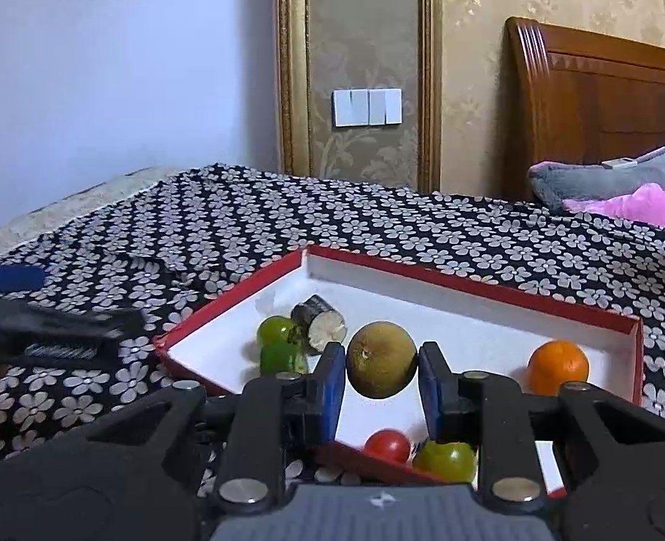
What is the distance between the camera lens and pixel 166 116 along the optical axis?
3.443ft

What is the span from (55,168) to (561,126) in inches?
52.18

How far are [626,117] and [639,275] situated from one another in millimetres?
1057

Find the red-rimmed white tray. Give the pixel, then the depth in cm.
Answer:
(468, 326), 36.9 cm

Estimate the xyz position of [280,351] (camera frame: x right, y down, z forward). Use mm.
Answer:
(-36, 55, 314)

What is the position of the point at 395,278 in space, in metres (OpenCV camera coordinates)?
(0.056, 0.007, 0.409)

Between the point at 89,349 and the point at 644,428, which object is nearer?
the point at 644,428

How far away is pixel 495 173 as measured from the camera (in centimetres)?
126.6

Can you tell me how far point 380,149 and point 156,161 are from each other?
0.56 m

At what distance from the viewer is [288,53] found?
98.0 centimetres

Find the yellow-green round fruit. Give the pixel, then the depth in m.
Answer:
[381,358], 0.131 m

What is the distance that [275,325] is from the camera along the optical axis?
0.34 m

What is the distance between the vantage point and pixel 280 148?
1.08 m

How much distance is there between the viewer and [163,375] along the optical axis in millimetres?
327

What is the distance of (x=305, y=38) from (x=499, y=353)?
2.946ft

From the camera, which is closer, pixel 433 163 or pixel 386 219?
pixel 386 219

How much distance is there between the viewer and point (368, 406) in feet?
0.98

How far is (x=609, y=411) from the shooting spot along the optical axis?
0.07 m

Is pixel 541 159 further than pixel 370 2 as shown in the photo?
Yes
